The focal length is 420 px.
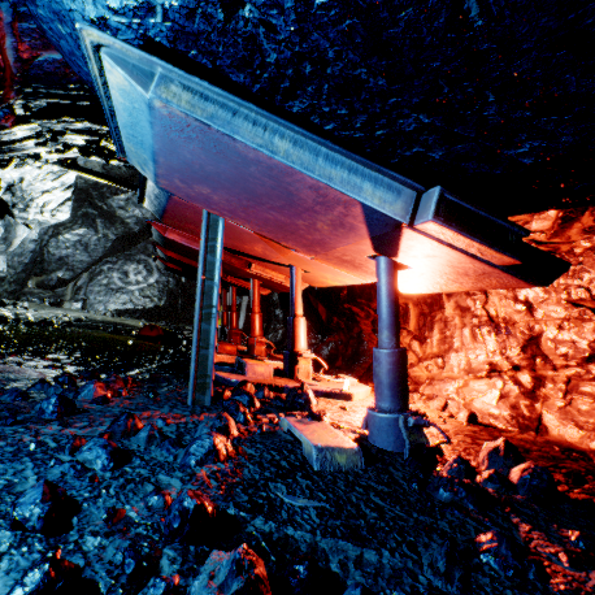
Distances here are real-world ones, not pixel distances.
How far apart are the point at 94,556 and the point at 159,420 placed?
1.44 m

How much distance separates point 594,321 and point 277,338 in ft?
36.9

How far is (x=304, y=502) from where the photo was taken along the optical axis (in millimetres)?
2171

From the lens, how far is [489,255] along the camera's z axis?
2488 mm

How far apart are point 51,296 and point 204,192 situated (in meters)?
16.7

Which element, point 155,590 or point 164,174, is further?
point 164,174

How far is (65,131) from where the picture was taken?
6003mm

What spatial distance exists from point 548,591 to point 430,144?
1.96 m

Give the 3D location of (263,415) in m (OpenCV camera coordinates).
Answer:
(-0.30, 0.99, 3.62)

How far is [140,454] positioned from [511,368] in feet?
13.6

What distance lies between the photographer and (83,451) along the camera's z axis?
92.2 inches

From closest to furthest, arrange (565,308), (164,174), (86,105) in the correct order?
(164,174), (565,308), (86,105)

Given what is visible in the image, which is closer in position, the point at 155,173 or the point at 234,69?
the point at 234,69

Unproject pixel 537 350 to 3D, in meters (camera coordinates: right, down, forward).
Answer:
(2.64, 0.56, 4.64)

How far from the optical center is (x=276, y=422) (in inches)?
134

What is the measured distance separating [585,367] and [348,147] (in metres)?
3.53

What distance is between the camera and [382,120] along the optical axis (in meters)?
2.01

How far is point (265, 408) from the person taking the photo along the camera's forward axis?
12.6ft

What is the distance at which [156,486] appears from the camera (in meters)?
2.20

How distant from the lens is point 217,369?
5.67 meters

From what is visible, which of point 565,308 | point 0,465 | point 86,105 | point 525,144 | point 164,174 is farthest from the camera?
point 86,105

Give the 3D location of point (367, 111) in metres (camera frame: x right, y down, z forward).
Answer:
(0.34, -0.92, 1.97)

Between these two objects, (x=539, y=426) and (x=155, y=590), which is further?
(x=539, y=426)
